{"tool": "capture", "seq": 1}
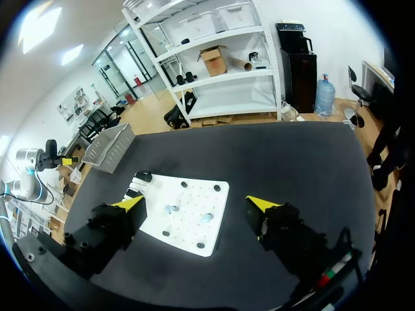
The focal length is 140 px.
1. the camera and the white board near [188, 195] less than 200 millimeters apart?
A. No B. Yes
A. No
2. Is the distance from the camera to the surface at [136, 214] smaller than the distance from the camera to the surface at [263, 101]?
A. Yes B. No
A. Yes
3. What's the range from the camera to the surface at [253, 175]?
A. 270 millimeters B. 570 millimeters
A. 270 millimeters
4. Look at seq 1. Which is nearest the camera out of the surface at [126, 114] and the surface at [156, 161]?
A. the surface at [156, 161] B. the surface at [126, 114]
A. the surface at [156, 161]
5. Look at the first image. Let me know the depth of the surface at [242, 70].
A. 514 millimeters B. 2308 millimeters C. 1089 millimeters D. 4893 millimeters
C. 1089 millimeters
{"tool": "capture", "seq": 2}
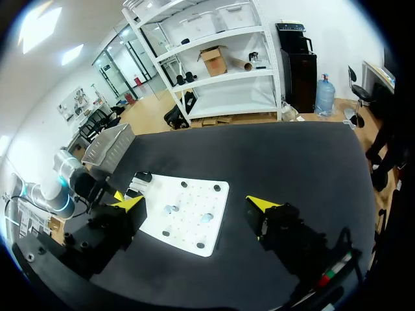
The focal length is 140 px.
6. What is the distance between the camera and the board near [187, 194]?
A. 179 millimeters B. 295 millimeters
B. 295 millimeters
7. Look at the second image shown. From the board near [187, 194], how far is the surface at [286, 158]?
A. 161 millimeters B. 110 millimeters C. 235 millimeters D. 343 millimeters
C. 235 millimeters
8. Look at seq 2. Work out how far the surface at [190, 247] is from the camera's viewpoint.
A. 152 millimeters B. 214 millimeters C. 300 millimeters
B. 214 millimeters
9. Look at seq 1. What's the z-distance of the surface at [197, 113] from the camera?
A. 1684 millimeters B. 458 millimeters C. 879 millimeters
A. 1684 millimeters
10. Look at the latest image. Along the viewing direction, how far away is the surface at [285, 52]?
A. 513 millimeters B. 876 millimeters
B. 876 millimeters
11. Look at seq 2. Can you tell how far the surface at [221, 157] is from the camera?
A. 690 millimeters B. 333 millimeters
B. 333 millimeters
